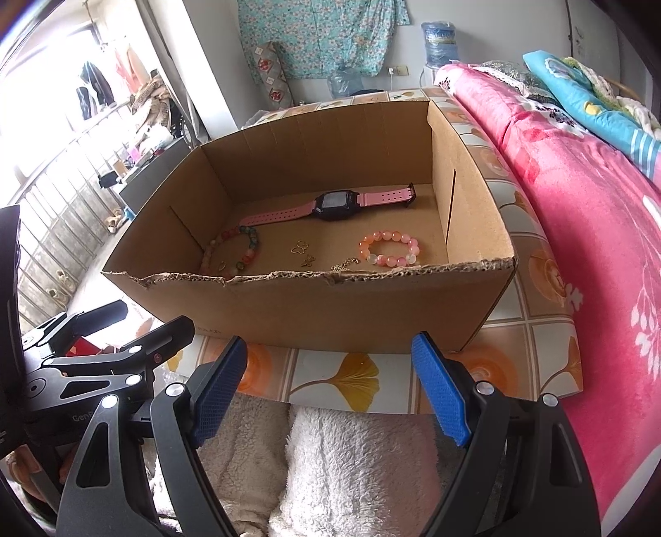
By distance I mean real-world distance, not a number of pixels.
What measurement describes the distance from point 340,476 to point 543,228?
0.37 meters

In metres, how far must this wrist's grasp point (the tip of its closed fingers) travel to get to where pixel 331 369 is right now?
0.07

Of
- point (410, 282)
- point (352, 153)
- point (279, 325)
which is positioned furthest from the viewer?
point (352, 153)

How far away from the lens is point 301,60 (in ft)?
5.23

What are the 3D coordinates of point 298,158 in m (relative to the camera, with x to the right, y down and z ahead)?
(-0.036, -0.145, 0.298)

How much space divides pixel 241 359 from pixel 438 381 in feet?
0.28

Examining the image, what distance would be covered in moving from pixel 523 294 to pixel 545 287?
3.1 cm

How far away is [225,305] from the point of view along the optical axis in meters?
0.15

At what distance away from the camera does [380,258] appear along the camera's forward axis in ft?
0.76

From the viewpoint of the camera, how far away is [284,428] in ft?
0.80

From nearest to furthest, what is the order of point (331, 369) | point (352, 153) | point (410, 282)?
point (410, 282), point (331, 369), point (352, 153)

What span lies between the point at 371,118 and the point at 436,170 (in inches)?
3.66

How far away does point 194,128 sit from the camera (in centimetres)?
162.2

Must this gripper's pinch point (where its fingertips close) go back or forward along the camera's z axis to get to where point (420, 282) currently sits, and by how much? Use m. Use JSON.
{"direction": "back", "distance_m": 0.028}

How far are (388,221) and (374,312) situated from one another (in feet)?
0.55

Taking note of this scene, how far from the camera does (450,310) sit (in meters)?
0.12

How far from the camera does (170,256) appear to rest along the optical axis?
25.5 cm

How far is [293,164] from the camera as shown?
30.5 cm

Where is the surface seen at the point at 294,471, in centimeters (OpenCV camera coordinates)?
(-3.2, 19.4, 19.3)

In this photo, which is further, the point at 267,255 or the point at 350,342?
the point at 267,255

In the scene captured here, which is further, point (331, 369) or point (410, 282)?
point (331, 369)

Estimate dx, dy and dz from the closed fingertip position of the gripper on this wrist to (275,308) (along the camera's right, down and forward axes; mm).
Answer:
(-30, -17, 12)

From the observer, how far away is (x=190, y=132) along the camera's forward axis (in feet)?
5.48

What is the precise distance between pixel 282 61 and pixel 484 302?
95.05 inches

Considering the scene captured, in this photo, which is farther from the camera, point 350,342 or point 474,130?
point 474,130

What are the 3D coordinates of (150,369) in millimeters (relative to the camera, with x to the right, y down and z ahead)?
(-88, 48, 98)

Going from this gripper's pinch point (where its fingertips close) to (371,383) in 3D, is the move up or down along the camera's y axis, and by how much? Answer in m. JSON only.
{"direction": "down", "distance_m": 0.046}
